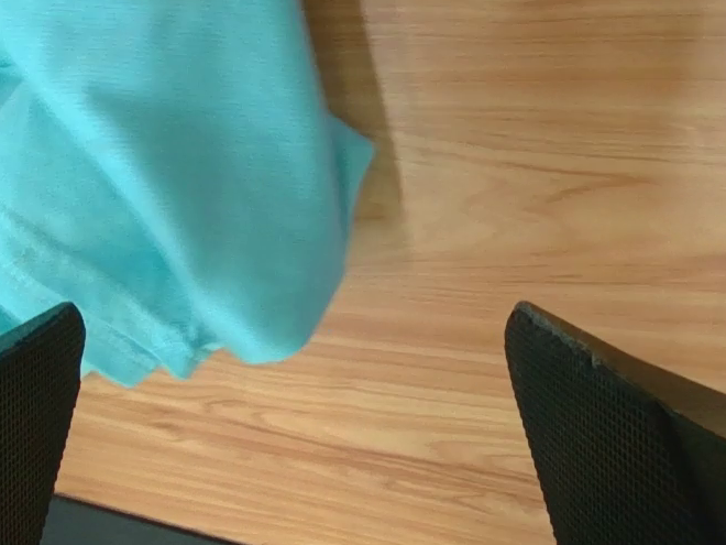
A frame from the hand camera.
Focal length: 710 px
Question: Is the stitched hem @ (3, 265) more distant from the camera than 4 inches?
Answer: yes

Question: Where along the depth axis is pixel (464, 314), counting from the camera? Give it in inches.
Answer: 10.1

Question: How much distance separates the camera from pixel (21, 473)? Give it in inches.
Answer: 4.4

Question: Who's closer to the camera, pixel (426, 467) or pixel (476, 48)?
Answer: pixel (476, 48)

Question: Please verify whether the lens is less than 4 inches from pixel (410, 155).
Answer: no

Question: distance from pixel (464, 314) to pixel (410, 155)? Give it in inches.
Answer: 2.4

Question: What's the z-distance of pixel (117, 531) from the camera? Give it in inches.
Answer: 14.4

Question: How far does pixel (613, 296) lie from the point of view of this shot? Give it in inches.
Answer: 9.4

